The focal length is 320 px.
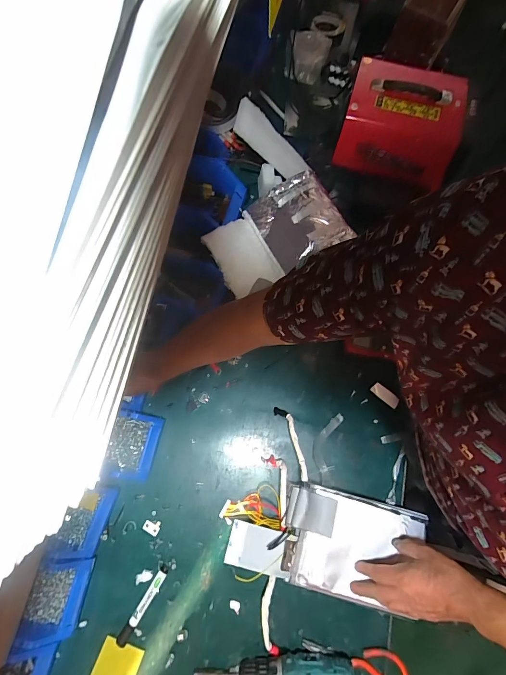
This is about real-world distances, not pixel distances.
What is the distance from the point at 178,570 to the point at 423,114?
1109mm

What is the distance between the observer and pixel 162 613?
1.891 ft

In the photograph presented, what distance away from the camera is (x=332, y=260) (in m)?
0.318

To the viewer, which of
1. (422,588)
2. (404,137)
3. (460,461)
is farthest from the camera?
(404,137)

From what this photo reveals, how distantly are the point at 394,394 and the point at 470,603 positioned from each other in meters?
0.352

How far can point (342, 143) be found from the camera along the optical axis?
2.642 ft

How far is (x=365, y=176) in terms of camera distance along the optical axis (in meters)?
0.845

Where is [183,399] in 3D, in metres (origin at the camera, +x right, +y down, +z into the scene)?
(-0.148, 0.132, 0.687)

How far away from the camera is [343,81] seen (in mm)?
997

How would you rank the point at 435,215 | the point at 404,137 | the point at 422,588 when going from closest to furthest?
the point at 435,215, the point at 422,588, the point at 404,137

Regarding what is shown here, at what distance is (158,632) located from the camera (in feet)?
1.888

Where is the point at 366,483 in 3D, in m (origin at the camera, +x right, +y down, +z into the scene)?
(0.227, 0.291, 0.642)

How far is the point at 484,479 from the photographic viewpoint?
266 millimetres

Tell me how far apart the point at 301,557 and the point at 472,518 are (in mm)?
304

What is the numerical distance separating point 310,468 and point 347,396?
0.168 m

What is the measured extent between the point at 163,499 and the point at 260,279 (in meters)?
0.499

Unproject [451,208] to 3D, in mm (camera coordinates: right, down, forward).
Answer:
(130, -85, 211)

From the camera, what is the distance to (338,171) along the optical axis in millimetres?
851

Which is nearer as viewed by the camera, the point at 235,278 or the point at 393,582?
the point at 393,582

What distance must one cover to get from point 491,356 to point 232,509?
21.85 inches

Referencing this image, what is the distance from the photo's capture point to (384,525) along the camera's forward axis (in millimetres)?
577
